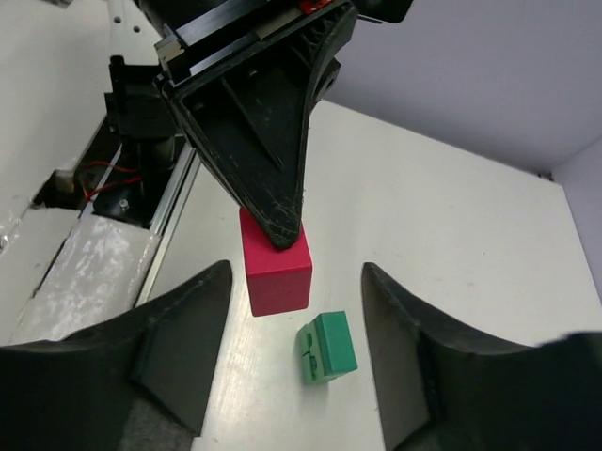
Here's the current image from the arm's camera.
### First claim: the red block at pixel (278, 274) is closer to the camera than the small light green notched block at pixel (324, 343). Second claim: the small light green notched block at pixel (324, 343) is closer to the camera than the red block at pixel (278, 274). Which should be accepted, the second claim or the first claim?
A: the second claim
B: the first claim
B

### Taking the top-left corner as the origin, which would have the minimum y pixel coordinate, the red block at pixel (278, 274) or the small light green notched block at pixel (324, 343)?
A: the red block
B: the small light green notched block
A

